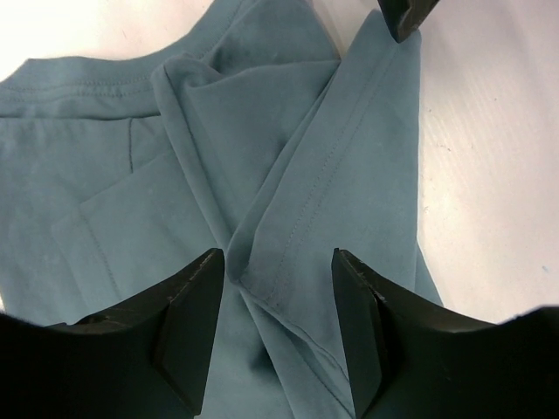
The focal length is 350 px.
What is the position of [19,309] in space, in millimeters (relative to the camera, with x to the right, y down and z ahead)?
(-157, 62, 208)

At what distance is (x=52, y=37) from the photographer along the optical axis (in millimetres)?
225

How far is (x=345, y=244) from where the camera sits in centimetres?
19.4

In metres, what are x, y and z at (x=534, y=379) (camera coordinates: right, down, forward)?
(0.027, 0.018, 0.035)

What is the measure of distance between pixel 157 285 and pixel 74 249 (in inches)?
5.55

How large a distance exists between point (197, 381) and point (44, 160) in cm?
18.5

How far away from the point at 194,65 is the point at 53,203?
12.3 cm

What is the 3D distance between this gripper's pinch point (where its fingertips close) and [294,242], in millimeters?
42

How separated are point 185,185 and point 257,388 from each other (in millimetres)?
124

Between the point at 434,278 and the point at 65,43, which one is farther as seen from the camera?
the point at 65,43

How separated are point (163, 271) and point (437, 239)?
0.529 ft

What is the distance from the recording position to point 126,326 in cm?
6.6

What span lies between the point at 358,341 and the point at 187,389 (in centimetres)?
4.9

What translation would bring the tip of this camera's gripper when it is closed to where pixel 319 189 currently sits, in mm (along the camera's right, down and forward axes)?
(24, -31, 44)

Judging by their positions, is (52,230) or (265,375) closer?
(265,375)

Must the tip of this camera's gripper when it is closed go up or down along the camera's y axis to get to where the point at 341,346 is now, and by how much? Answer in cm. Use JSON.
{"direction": "down", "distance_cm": 5.1}

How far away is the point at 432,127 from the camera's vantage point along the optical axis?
8.13 inches

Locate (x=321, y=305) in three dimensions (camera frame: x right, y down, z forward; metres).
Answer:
(0.024, 0.052, 0.183)

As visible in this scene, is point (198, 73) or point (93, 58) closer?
point (198, 73)

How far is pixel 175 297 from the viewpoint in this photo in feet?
0.295

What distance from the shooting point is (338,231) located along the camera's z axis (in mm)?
194

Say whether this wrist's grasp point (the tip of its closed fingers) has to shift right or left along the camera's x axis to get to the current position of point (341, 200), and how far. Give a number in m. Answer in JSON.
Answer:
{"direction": "right", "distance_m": 0.037}

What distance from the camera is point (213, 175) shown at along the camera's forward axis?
200 mm

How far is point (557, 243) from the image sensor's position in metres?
0.196

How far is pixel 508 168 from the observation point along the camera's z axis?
20.1cm
